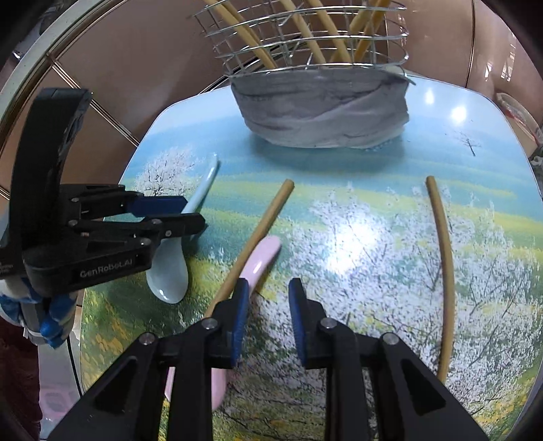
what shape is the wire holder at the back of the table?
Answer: It's rounded, with an open top.
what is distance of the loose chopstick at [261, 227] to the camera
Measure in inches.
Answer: 6.1 inches
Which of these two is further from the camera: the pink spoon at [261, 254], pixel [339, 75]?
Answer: the pink spoon at [261, 254]
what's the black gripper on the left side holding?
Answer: a pale blue spoon
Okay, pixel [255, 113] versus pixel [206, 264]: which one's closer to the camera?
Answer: pixel [255, 113]
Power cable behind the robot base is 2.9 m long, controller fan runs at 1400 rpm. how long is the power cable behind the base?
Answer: 2.9 m
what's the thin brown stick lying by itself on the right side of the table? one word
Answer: Chopstick
